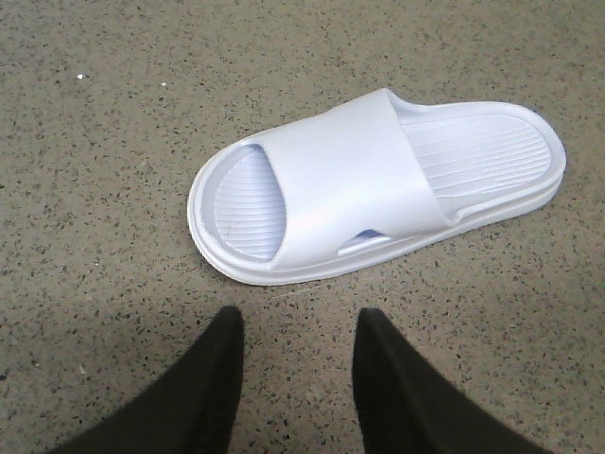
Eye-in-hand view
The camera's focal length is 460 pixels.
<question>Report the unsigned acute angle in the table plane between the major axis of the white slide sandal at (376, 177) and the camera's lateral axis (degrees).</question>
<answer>17</answer>
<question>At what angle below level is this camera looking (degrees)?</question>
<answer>64</answer>
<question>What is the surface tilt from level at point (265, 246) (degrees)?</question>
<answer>13</answer>
